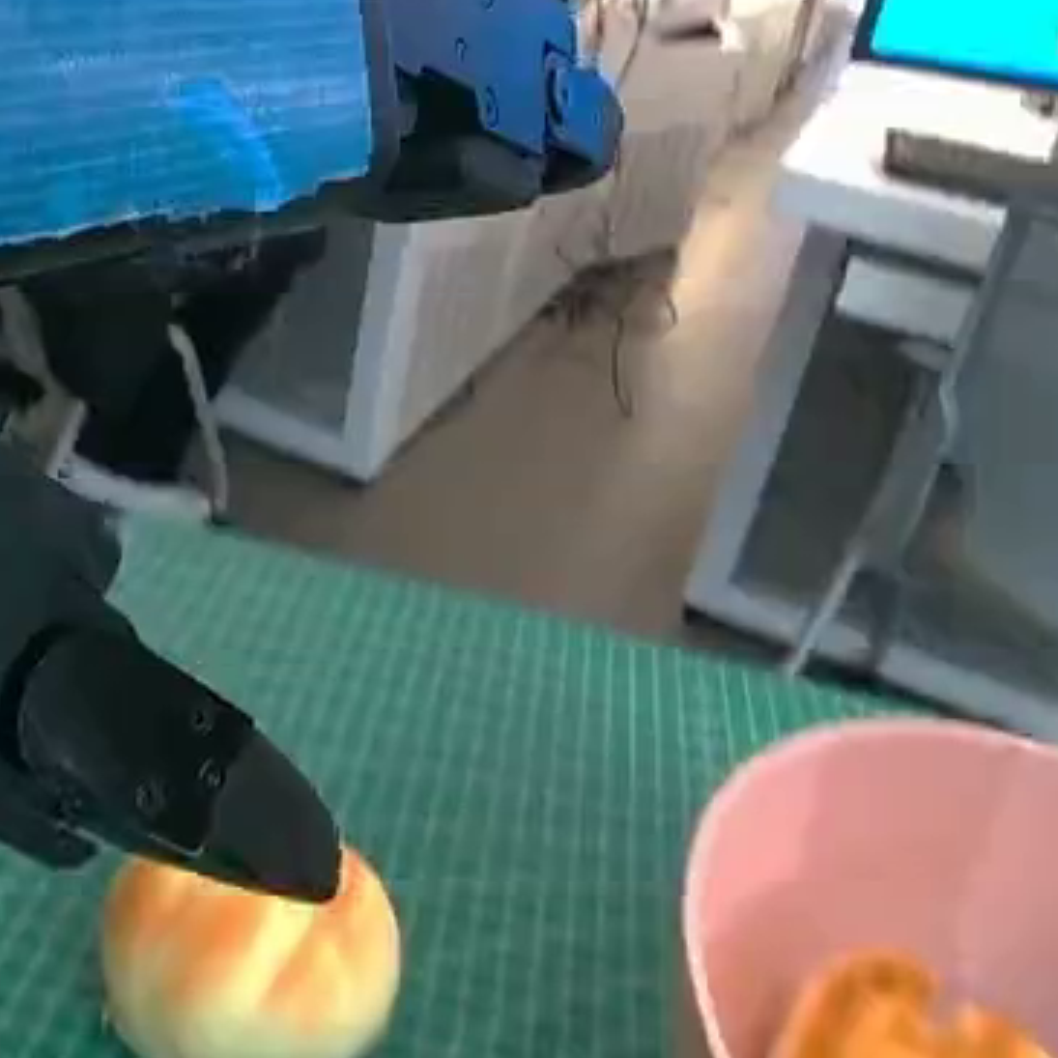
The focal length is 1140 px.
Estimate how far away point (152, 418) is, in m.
1.46
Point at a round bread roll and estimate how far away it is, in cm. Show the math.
Pixel: (230, 981)
Endpoints: (106, 978), (398, 959)
Apparent span = sqrt((398 - 106)**2 + (978 - 959)**2) = 293 px
Actual span ~ 7.4 cm
Depth = focal length * actual span / apparent span = 1140 * 7.4 / 293 = 28.8 cm
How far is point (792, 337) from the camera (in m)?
1.25
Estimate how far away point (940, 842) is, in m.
0.31
